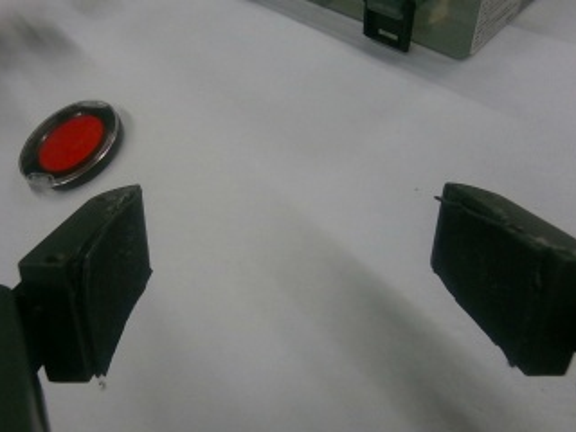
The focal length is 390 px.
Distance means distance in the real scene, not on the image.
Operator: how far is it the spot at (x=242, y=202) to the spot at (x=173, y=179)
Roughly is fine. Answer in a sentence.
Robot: The 3D distance between the spot at (x=242, y=202) and the spot at (x=173, y=179) comes to 4 centimetres.
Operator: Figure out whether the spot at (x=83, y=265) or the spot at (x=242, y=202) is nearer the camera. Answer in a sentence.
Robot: Of the spot at (x=242, y=202) and the spot at (x=83, y=265), the one in front from the camera's view is the spot at (x=83, y=265).
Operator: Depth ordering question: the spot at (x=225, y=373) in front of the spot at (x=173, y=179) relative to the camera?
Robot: Yes
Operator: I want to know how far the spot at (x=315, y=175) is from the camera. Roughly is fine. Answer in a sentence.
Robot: The spot at (x=315, y=175) lies at roughly 17 centimetres from the camera.
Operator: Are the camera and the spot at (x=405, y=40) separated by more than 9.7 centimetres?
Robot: Yes
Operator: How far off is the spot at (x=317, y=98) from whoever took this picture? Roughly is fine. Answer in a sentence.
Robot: The camera's distance to the spot at (x=317, y=98) comes out to 20 centimetres.
